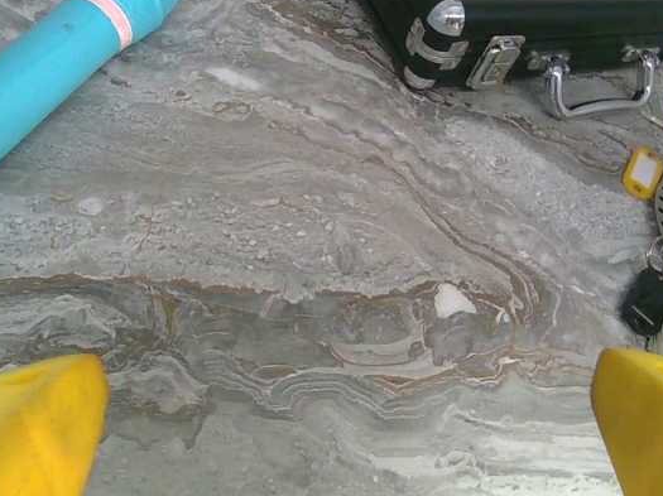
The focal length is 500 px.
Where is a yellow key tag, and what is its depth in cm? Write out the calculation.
Position in the image: (643, 173)
Endpoints: (626, 166), (660, 181)
Span in pixels = sqrt((660 - 626)**2 + (181 - 166)**2) = 37 px
Physical span ~ 2.5 cm
Distance = focal length * physical span / span in pixels = 500 * 2.5 / 37 = 33.8 cm
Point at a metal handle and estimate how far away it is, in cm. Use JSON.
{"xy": [553, 66], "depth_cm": 33.3}
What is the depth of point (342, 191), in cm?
27.0
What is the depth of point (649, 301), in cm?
26.8
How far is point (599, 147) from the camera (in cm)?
34.3
